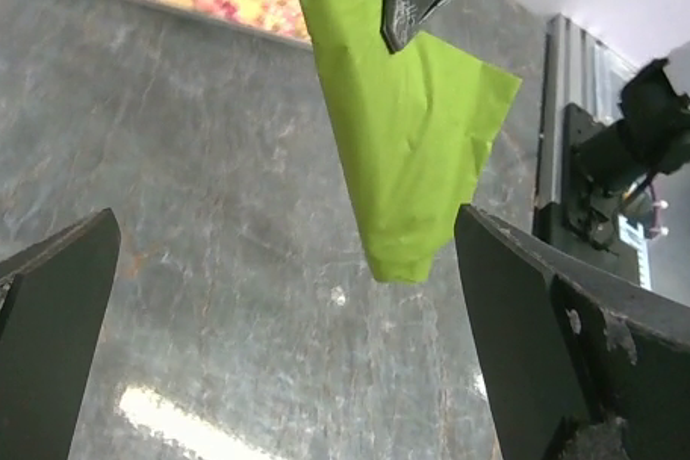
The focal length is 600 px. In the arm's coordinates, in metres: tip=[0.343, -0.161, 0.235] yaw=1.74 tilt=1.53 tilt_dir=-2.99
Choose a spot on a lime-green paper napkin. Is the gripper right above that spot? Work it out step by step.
Lime-green paper napkin: pixel (419, 114)
Spot straight below the gripper: (118, 415)
Gap right in the picture ≈ 0.086 m
Gap up in the picture ≈ 0.099 m
Picture right, in the arm's axes = (cos(yaw), sin(yaw)) = (cos(1.74), sin(1.74)) = (-0.168, 0.986)
Picture up, in the arm's axes = (-sin(yaw), cos(yaw)) = (-0.986, -0.168)
Move = gap right * picture right + gap up * picture up = 0.086 * (-0.168, 0.986) + 0.099 * (-0.986, -0.168) = (-0.112, 0.068) m
New position = tip + move = (0.343, -0.161) + (-0.112, 0.068) = (0.231, -0.093) m
Distance to move = sqrt((-0.112)^2 + 0.068^2) = 0.131 m
Lined up (within 0.02 m)? 0.131 >= 0.02, so no
